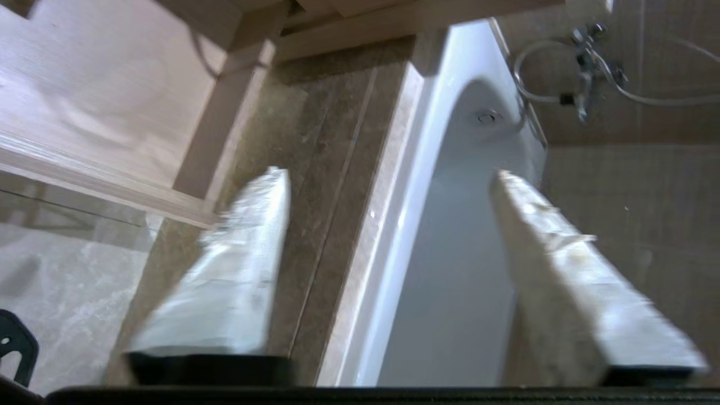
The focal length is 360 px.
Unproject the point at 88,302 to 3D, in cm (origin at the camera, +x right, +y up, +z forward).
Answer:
(-57.8, -20.6, 76.2)

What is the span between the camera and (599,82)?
2.666 feet

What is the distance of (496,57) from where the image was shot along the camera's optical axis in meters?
0.759

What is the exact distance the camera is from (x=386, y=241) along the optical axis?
52.7cm

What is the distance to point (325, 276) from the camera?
1.716 ft

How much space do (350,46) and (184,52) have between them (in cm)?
27.6

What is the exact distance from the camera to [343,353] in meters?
0.501

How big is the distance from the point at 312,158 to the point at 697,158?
40.14 inches

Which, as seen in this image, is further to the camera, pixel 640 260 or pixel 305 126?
pixel 640 260

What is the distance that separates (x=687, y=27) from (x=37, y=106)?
105.0 cm

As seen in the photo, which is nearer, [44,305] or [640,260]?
[44,305]

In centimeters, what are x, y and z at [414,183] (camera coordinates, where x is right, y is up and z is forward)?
(8.0, 3.2, 55.6)

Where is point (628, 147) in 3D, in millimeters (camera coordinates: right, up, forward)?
(775, 168, 1045)

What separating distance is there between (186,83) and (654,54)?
35.59 inches

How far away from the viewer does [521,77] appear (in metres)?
0.872

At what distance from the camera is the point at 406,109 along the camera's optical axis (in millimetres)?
561

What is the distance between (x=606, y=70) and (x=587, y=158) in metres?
0.381

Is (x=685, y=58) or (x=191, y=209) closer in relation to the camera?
(x=191, y=209)

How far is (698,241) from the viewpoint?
35.37 inches

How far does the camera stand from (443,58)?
1.937 ft

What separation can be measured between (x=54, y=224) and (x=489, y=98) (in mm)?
930

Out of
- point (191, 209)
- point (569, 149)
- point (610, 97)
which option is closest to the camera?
point (191, 209)

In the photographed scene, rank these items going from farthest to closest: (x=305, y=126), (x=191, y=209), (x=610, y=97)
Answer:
(x=610, y=97) → (x=305, y=126) → (x=191, y=209)
